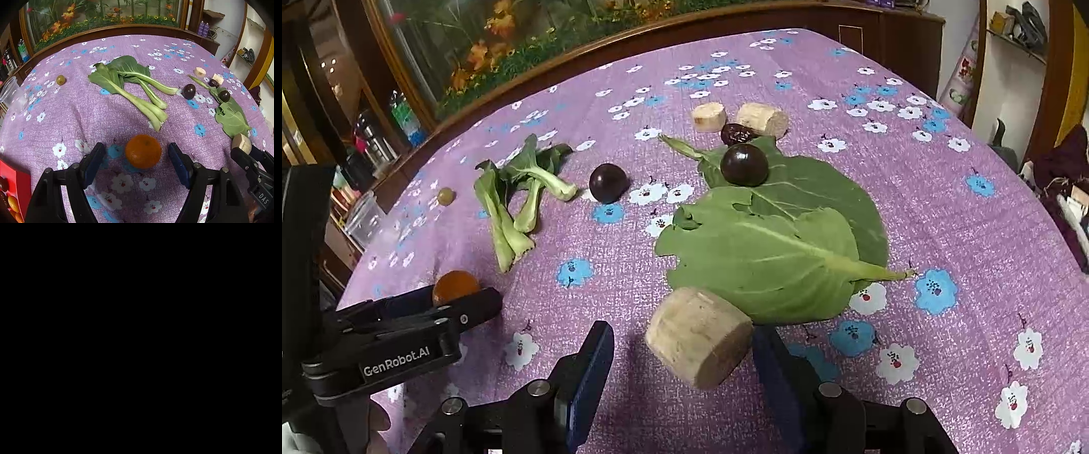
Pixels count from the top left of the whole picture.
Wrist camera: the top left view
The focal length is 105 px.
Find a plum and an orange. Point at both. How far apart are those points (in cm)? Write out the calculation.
Plum: pixel (188, 91), depth ≈ 16.0 cm
Orange: pixel (143, 151), depth ≈ 9.2 cm
Difference across the image ≈ 11.1 cm
Depth difference = 16.0 − 9.2 = 6.8 cm
Total distance = √(difference across the image² + depth difference²) = √(11.1² + 6.8²) = 13.0 cm
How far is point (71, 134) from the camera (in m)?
0.127
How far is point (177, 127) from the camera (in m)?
0.138
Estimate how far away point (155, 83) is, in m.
0.175
